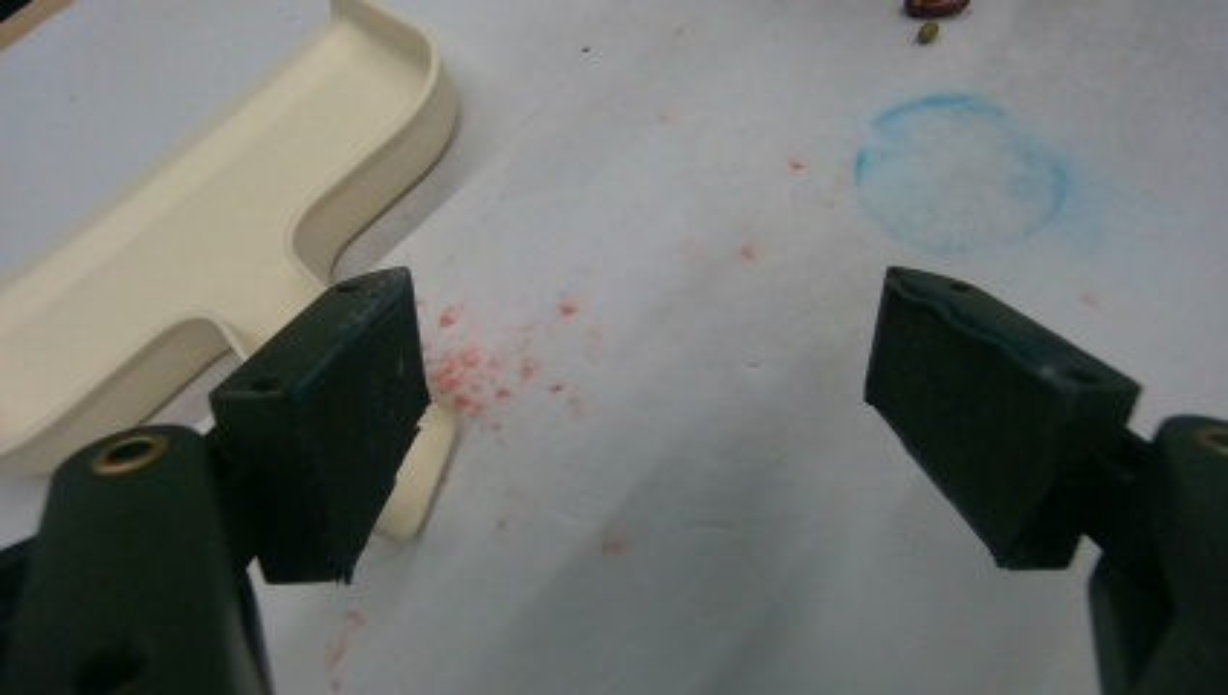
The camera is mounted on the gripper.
If every pixel's x is replaced by image width minus x, does the dustpan then sit to the right or left of the blue circle?
Answer: Right
If you cut the picture in two and binned the half without the dustpan, which half, right or left, did you bin?
Answer: Right
From the middle of the image, which direction, right or left, should a sideways sweep go so that it meets the blue circle on its way to the border?
Answer: Right
